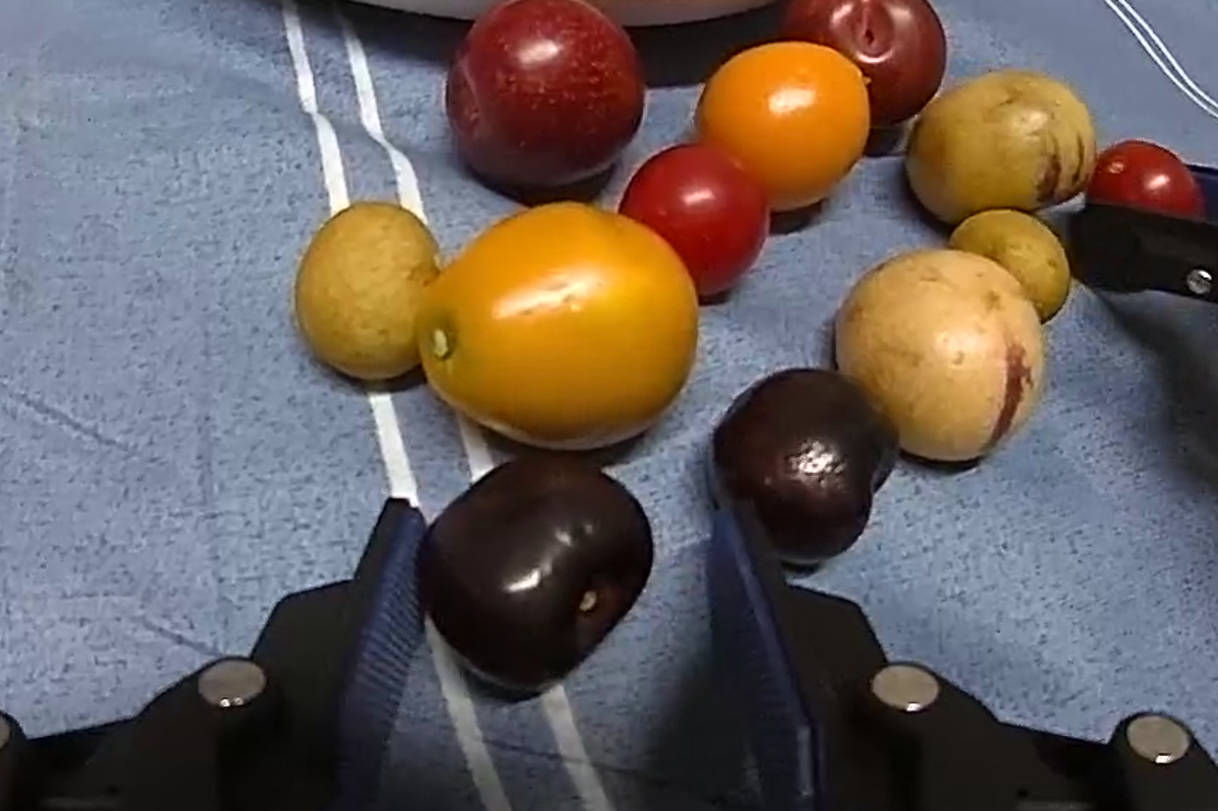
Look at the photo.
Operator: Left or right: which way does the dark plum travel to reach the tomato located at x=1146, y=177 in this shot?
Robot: right
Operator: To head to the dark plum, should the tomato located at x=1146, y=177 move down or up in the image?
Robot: down
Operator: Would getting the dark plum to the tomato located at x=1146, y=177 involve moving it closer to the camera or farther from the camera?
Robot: farther
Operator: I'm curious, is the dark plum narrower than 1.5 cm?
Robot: no
